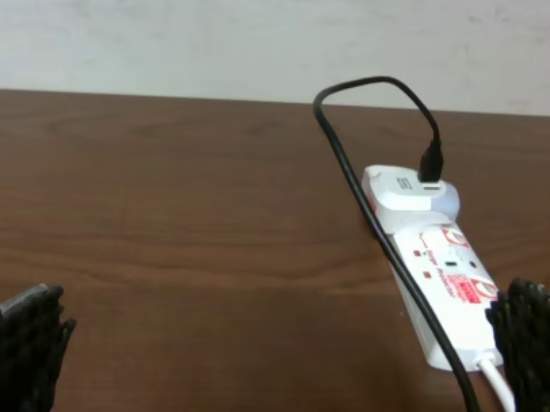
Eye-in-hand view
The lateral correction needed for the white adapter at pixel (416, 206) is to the right.
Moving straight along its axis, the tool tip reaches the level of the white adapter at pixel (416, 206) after 9.1 inches.
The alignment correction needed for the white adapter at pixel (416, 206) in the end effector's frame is 4.5 inches to the right and 4.0 inches down.
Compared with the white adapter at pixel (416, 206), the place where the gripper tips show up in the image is lower.
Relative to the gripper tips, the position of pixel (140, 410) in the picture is lower.
